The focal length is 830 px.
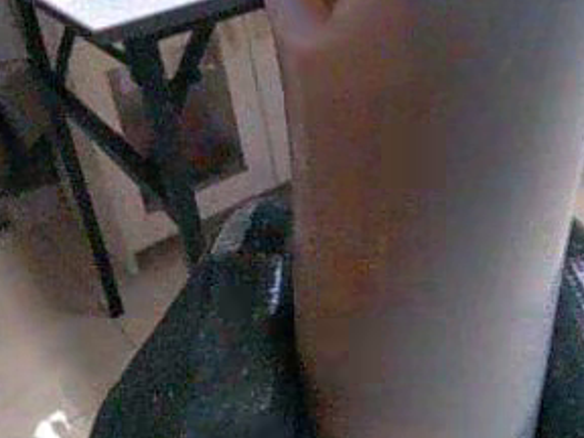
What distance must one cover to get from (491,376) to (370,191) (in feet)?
0.055

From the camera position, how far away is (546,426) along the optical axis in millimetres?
65

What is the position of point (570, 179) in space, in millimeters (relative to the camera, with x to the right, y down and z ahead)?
(20, -3, 57)

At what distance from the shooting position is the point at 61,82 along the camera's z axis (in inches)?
45.38

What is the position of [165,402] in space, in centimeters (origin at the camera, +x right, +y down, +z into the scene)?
(-0.9, 1.4, 6.3)

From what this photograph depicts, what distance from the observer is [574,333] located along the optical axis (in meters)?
0.066

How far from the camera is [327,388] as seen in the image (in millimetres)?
64

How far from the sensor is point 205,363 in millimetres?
64

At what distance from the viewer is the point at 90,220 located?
1.328m

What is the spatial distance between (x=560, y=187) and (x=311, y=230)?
18 millimetres

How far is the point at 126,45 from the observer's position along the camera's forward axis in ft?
2.428

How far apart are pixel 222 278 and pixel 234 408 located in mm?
15

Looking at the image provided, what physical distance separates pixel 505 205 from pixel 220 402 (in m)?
0.025

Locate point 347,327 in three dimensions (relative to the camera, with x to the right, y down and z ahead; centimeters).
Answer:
(0.4, 0.8, 6.0)

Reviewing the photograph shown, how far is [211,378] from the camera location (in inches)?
2.48

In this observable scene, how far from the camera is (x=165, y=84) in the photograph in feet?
2.554
